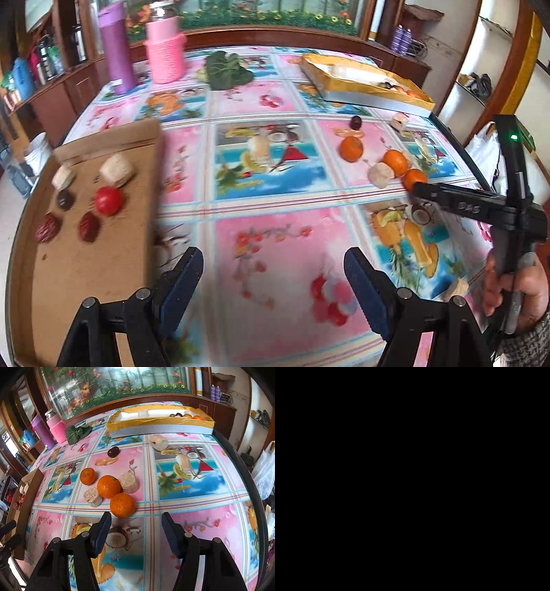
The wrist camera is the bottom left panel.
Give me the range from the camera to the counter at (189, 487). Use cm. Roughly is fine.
roughly 15 cm
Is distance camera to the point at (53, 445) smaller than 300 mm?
no
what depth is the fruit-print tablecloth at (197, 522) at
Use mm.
roughly 116 mm
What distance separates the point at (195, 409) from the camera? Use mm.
roughly 264 mm
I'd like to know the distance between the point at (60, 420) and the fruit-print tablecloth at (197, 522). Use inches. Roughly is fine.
roughly 23 in
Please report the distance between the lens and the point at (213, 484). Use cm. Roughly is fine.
roughly 14 cm
